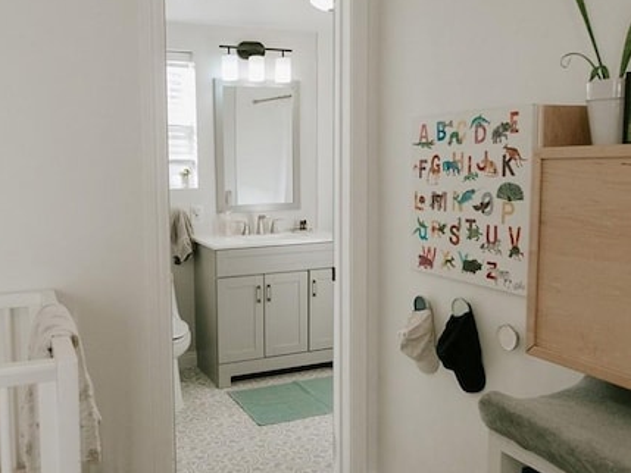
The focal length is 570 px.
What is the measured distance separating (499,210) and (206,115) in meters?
2.54

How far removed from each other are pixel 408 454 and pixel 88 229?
1530mm

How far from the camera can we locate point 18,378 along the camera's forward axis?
3.83 ft

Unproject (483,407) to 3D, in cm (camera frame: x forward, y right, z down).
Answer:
(134, 37, 38)

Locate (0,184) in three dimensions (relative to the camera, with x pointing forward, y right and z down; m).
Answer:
(1.79, -1.03, -0.17)

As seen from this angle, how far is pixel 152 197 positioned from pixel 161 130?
24cm

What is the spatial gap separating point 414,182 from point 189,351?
7.87 ft

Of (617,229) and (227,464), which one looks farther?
(227,464)

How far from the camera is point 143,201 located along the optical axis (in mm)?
1994

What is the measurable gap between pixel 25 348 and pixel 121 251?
17.8 inches

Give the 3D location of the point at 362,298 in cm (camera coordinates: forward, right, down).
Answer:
(243, 19, 26)

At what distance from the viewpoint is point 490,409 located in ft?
4.30

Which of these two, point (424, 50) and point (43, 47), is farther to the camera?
point (424, 50)

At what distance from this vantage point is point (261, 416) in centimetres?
326

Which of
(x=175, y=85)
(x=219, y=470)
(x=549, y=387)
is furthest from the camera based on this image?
(x=175, y=85)

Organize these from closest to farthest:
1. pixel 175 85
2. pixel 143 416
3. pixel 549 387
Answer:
pixel 549 387 → pixel 143 416 → pixel 175 85

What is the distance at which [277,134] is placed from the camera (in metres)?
4.15

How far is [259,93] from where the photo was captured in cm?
403

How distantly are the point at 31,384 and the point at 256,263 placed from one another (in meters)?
2.43

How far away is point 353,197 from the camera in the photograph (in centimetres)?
236

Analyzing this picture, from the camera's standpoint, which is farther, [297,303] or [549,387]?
[297,303]

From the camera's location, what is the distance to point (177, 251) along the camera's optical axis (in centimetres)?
368

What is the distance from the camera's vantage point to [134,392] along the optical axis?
205cm
